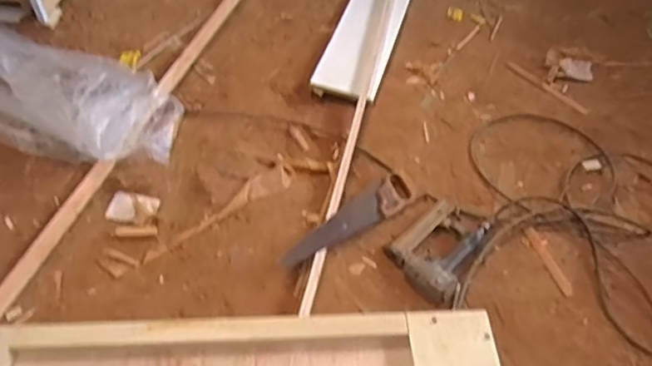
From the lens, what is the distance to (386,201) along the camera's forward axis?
1201 millimetres

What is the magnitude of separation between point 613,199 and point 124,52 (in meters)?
1.32

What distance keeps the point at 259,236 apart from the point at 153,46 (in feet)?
2.40

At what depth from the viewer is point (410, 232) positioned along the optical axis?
1.15 metres

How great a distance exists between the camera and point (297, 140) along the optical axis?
135.9cm

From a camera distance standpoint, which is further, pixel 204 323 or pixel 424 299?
pixel 424 299

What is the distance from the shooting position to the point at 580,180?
1.31 metres

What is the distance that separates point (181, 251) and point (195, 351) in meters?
0.49

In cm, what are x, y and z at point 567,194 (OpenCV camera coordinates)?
(56.7, 2.6, 128.0)

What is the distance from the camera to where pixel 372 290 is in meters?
1.08

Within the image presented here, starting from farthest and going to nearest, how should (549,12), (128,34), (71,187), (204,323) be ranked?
(549,12) > (128,34) > (71,187) > (204,323)

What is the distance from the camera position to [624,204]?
1.29 metres

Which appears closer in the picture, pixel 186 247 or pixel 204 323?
pixel 204 323

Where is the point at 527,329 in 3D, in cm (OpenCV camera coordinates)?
(39.0, 28.4, 105.4)

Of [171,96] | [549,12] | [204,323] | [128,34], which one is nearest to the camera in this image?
[204,323]

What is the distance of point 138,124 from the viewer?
4.184 feet

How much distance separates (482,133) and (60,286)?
1.05m

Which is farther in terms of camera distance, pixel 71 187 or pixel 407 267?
pixel 71 187

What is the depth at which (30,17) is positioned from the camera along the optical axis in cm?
156.8

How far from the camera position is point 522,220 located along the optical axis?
1216 millimetres

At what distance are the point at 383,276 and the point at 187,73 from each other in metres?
0.77

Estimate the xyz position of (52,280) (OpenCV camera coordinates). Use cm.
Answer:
(-53.3, 19.1, 106.3)

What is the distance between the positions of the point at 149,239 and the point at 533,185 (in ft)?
2.92
